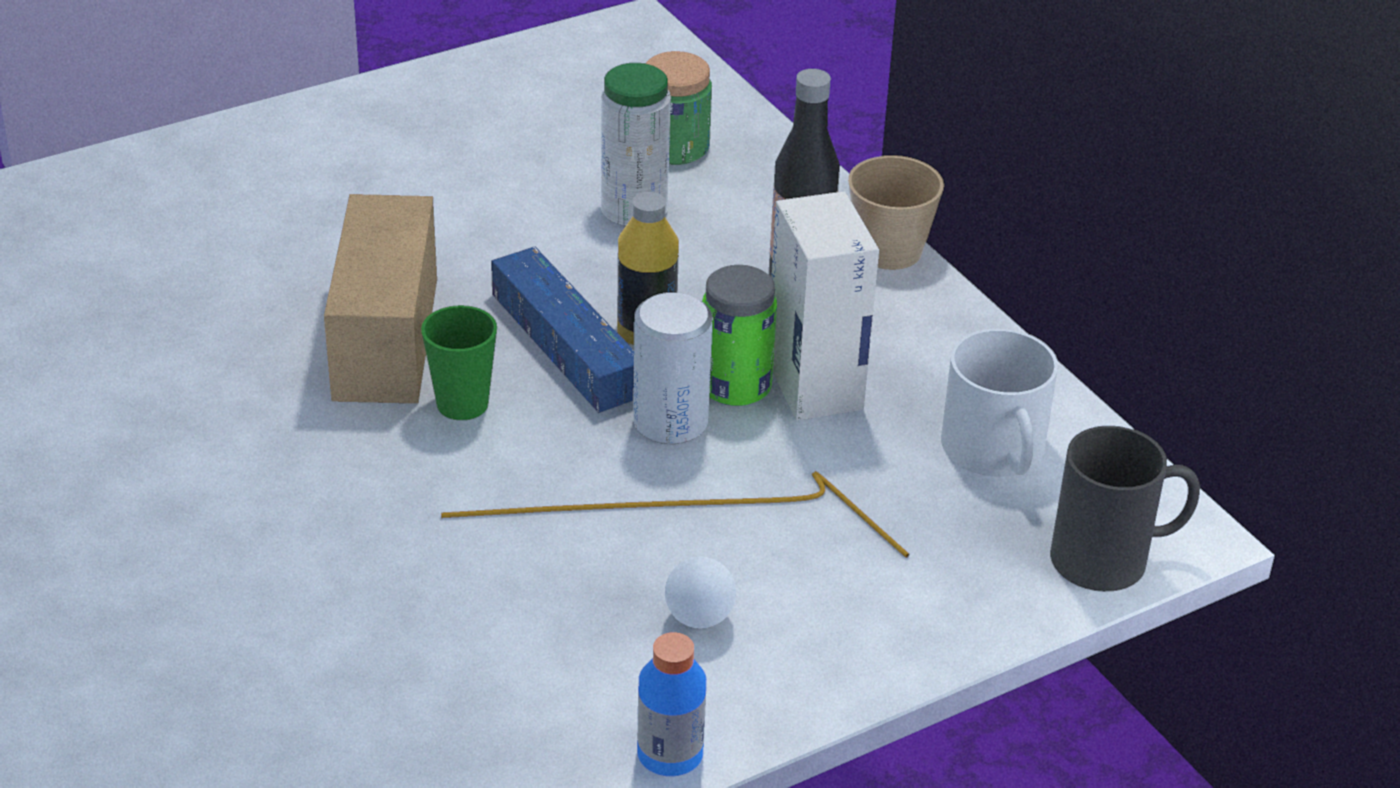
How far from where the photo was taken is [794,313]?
6.698 ft

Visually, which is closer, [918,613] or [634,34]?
[918,613]

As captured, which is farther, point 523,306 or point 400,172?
point 400,172

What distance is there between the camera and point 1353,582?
8.051 ft

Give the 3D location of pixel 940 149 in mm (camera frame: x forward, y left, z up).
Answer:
(2898, -296, 301)

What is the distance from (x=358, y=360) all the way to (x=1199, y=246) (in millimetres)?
952

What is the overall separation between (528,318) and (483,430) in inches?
5.57

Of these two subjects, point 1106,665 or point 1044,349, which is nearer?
point 1044,349

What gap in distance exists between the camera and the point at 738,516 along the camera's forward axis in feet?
6.523

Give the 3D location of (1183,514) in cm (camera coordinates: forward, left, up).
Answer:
(193.9, -39.8, -9.9)

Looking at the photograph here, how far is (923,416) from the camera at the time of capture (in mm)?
2099

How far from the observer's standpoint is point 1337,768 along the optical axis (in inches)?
101.40

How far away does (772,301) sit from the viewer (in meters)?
2.048

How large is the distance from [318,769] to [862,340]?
2.009 feet

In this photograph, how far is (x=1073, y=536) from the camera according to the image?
1910 mm

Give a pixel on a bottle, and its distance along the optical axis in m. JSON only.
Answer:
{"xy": [645, 260], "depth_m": 2.103}

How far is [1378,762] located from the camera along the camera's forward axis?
8.232 feet

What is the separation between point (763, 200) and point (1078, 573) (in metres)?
0.601
